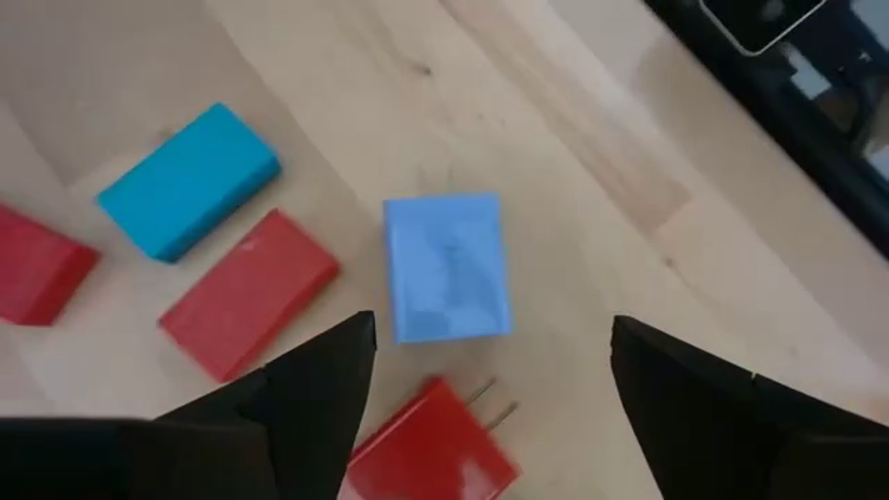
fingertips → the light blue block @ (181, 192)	14.2 cm.
